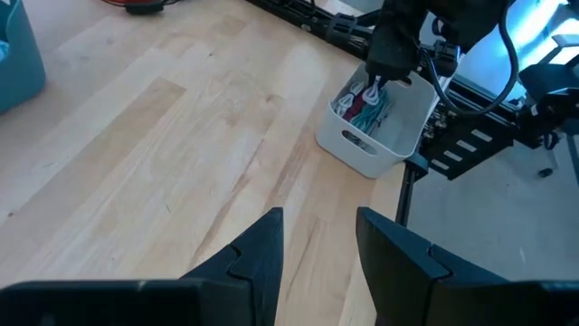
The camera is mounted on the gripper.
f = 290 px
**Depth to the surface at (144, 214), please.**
Looks like 345 mm.

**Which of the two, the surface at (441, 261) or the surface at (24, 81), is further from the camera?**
I think the surface at (24, 81).

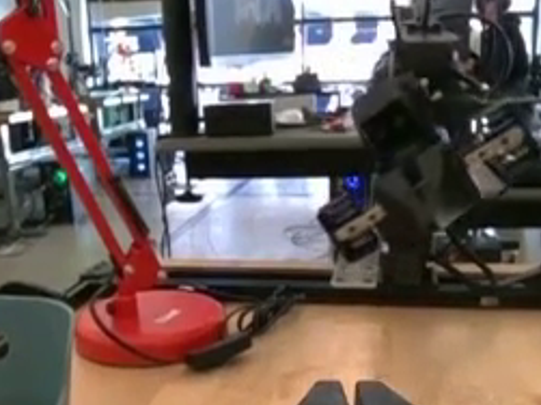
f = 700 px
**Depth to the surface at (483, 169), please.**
Looks like 563 mm.

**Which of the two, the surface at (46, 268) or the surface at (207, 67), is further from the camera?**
I think the surface at (46, 268).

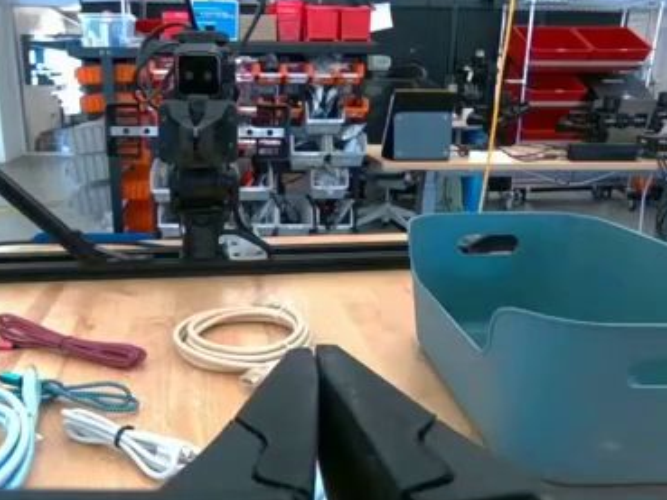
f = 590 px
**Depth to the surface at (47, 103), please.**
Looks like 4858 mm.

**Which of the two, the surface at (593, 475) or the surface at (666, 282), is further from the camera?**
I think the surface at (666, 282).

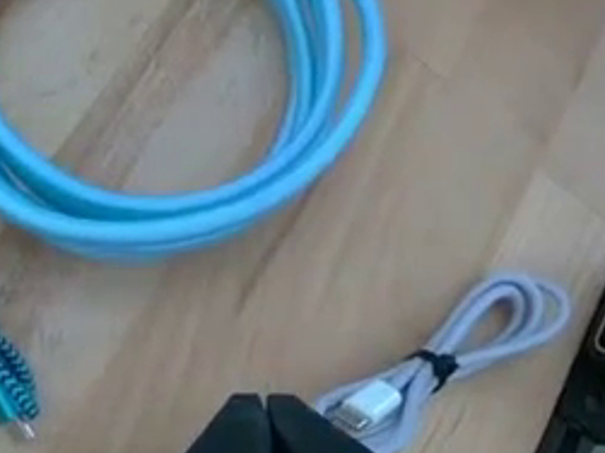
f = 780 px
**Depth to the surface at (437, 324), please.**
Looks like 267 mm.

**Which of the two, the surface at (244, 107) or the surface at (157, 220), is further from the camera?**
I think the surface at (244, 107).

